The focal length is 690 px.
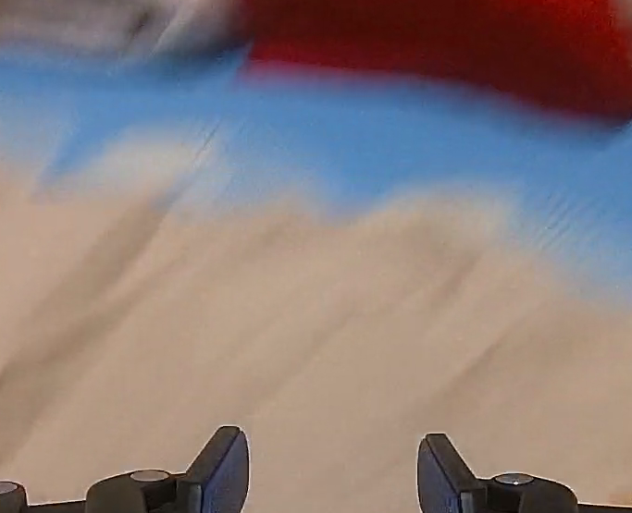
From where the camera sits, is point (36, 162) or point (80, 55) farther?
point (80, 55)

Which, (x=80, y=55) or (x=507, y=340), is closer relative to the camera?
(x=507, y=340)

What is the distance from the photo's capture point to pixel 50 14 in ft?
3.333

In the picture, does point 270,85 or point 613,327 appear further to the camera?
point 270,85

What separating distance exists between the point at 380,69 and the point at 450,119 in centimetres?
15.1

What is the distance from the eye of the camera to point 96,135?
29.17 inches

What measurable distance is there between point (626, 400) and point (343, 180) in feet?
1.355

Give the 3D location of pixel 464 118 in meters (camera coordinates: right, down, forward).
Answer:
(0.186, -0.174, 0.848)

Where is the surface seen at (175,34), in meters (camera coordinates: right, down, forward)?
(-0.201, -0.317, 0.942)

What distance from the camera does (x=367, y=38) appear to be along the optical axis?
915 millimetres

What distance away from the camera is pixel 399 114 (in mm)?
843

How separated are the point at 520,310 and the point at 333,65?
682 mm

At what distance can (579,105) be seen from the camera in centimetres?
86.5

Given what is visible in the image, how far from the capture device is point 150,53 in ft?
3.132

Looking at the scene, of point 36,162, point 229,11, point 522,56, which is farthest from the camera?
point 229,11

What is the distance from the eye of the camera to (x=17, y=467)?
0.920 ft

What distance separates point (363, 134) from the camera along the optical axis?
2.544ft

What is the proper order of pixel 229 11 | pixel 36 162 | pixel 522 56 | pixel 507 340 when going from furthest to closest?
pixel 229 11 > pixel 522 56 > pixel 36 162 > pixel 507 340

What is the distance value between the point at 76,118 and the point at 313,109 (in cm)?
29.0

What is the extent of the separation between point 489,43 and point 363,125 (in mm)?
221

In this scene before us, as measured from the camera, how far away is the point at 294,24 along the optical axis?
36.66 inches

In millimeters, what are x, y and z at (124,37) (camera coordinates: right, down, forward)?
(-284, -326, 967)

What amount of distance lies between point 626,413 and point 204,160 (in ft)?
1.652
